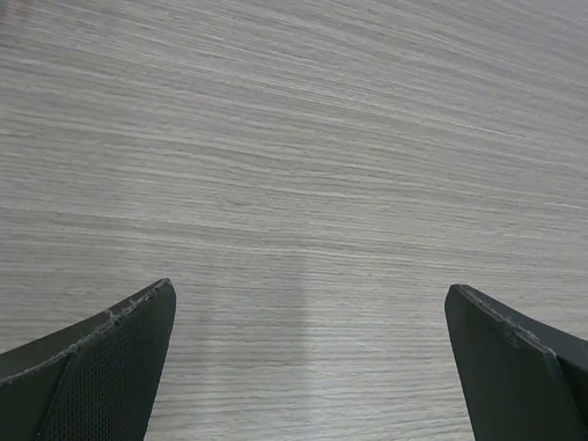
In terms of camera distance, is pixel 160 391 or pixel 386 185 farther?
pixel 386 185

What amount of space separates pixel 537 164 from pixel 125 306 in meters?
0.333

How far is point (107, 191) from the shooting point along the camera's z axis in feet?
0.772

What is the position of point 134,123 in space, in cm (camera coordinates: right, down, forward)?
(-8.4, -5.2, 25.0)

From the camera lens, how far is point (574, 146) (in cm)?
36.9

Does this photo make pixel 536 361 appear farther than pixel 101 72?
No

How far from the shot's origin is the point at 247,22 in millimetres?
290

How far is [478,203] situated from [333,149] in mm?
115

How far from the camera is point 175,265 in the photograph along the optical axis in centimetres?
23.6

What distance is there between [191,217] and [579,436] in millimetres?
205

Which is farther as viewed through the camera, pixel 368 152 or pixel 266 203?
pixel 368 152

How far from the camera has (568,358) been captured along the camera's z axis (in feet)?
0.264

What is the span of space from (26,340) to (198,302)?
7.7cm

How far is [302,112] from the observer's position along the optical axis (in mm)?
286

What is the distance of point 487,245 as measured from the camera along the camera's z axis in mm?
309

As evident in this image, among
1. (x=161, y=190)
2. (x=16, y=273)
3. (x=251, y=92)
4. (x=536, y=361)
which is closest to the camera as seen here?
(x=536, y=361)

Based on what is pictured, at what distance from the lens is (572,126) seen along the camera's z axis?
0.374 metres

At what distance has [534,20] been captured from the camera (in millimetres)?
393

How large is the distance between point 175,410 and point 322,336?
0.085m

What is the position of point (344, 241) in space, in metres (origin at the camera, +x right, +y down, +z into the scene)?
(0.030, 0.013, 0.272)

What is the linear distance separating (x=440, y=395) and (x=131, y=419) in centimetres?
20.7

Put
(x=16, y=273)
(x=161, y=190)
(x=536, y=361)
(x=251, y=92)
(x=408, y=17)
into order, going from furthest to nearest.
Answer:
(x=408, y=17) > (x=251, y=92) > (x=161, y=190) > (x=16, y=273) > (x=536, y=361)

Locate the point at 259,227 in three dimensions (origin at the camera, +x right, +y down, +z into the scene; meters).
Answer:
(-0.019, 0.004, 0.257)
